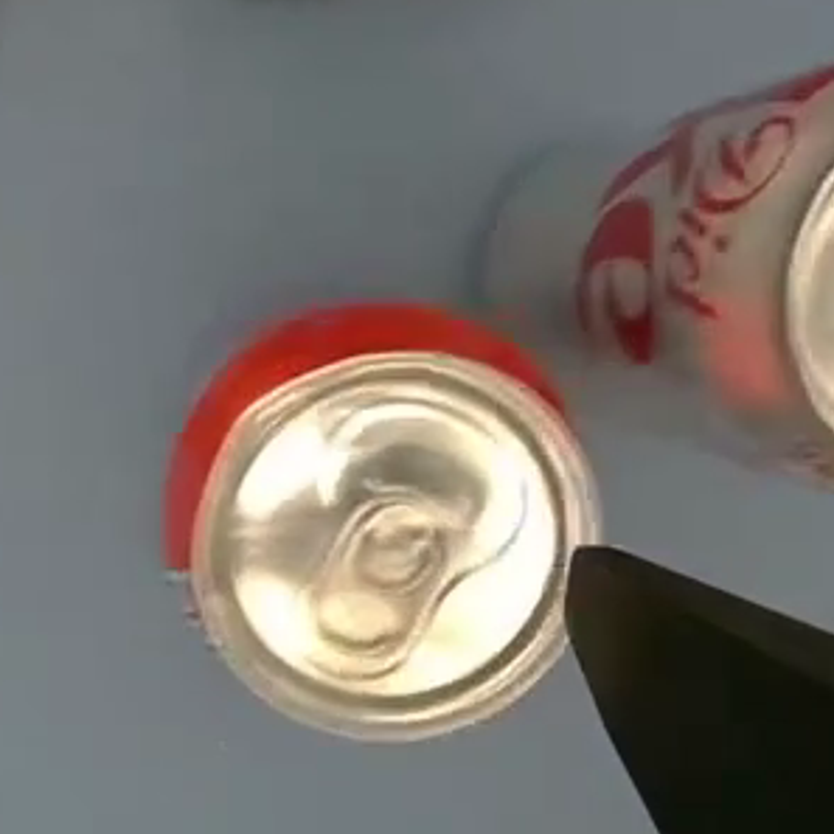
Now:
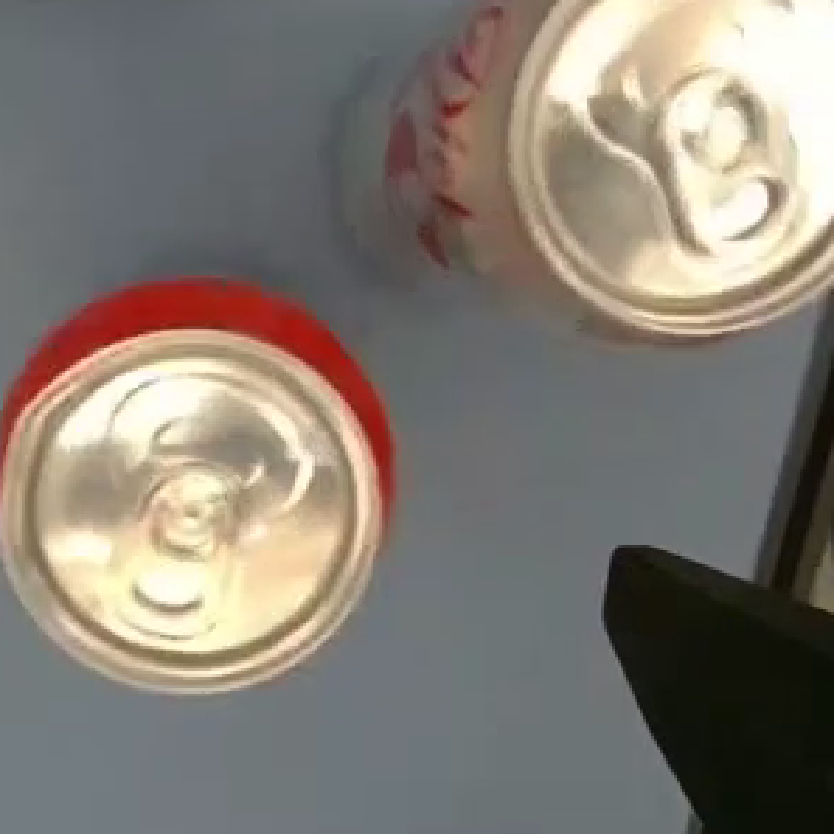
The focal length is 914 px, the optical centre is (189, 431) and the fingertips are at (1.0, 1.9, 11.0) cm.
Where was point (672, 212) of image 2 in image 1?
out of view
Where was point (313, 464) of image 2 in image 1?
[530, 517]
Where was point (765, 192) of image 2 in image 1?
out of view
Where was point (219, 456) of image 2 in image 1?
[436, 493]
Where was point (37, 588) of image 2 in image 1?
[219, 600]
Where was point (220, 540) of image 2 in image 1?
[420, 580]
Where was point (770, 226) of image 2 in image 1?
out of view
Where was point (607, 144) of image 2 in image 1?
out of view
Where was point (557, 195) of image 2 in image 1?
[819, 315]
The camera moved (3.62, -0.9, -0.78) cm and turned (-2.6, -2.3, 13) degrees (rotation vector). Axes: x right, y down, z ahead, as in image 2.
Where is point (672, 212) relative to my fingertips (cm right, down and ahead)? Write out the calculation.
In image 1: out of view, so can't triangulate
Depth by eye: about 13.6 cm
Right of the camera = (x - centre x) * depth / focal length = (672 - 189) * 13.6 / 914 = 7.2 cm
Down from the camera = (y - centre y) * depth / focal length = (212 - 431) * 13.6 / 914 = -3.3 cm
Offset = (right, down, depth) - fingertips = (7.2, -3.3, 13.6) - (1.0, 1.9, 11.0) = (6.2, -5.2, 2.6) cm
Between the fingers? no
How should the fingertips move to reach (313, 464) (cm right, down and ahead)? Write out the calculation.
In image 1: (530, 517)
Lens distortion: small
With the camera's turn undone = (530, 517) rotated by (2.6, 2.3, -13) degrees = (578, 393)
Parallax in x = 578 - 313 = 265 px
Pixels from centre = 578 - 189 = 389 px
Depth = (focal length * move right - pixels from centre * move ahead) / parallax = (914 * 3.62 - 389 * (-0.78)) / 265 = (3308.68 - (-303.42)) / 265 = 3612.1 / 265 = 13.6 cm
Right of the camera = (x - centre x) * depth / focal length = (313 - 189) * 13.6 / 914 = 1.8 cm
Down from the camera = (y - centre y) * depth / focal length = (464 - 431) * 13.6 / 914 = 0.5 cm
Offset = (right, down, depth) - fingertips = (1.8, 0.5, 13.6) - (1.0, 1.9, 11.0) = (0.8, -1.4, 2.6) cm
Between the fingers? no
